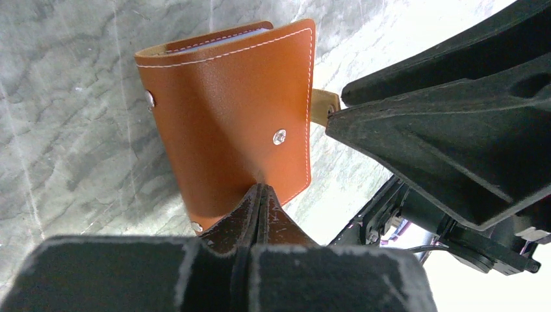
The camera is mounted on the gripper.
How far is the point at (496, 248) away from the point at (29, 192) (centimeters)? 38.8
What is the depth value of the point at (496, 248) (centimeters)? 29.4
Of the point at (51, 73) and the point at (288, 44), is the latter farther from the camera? yes
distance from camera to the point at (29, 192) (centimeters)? 10.1
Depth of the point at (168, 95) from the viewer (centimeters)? 10.3
